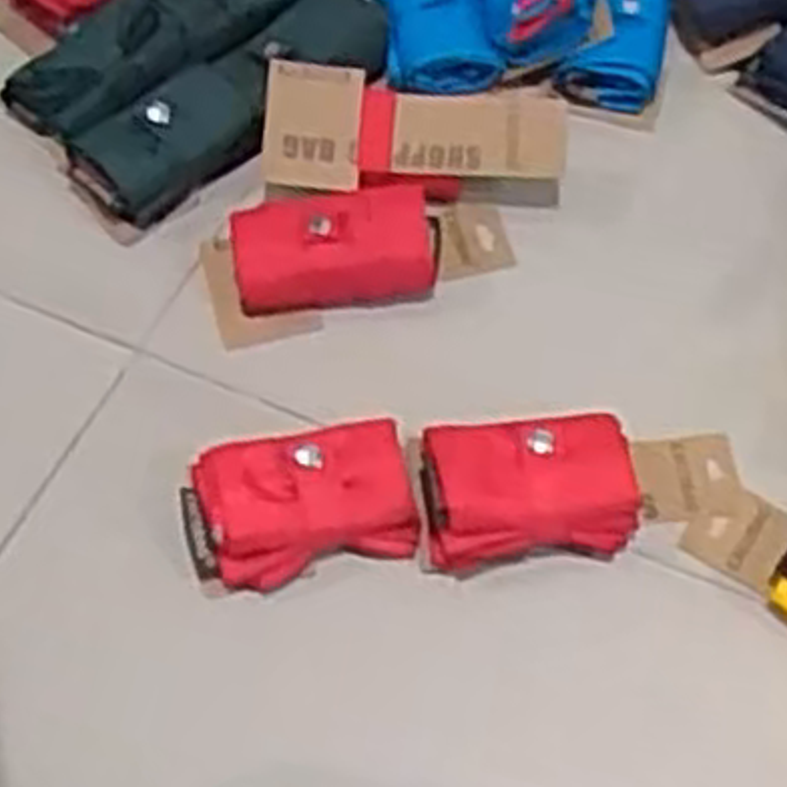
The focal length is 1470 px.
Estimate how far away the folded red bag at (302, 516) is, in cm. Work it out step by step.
Endpoints: (184, 530), (414, 485)
True span ≈ 10.8 cm
Span in pixels = √((414 - 184)² + (530 - 485)²) = 234 px
Distance = focal length · true span / span in pixels = 1470 · 10.8 / 234 = 67.8 cm
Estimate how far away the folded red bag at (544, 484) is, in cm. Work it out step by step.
Endpoints: (421, 494), (641, 495)
True span ≈ 10.4 cm
Span in pixels = √((641 - 421)² + (495 - 494)²) = 220 px
Distance = focal length · true span / span in pixels = 1470 · 10.4 / 220 = 69.5 cm
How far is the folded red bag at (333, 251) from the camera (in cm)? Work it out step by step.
Endpoints: (230, 261), (437, 240)
True span ≈ 10.8 cm
Span in pixels = √((437 - 230)² + (261 - 240)²) = 208 px
Distance = focal length · true span / span in pixels = 1470 · 10.8 / 208 = 76.3 cm
